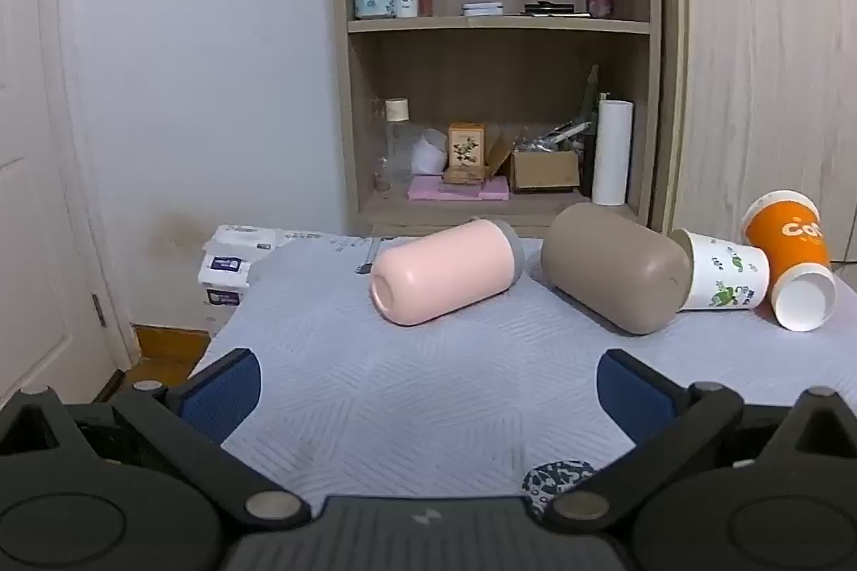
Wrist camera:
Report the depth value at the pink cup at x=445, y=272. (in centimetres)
38.5 centimetres

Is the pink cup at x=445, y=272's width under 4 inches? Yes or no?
Yes

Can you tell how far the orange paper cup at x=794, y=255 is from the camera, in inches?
14.0 inches

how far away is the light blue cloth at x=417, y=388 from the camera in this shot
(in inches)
12.6 inches

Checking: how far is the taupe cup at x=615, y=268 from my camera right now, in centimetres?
35.9 centimetres

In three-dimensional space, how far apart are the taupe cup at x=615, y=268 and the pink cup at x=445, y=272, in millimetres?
124 millimetres

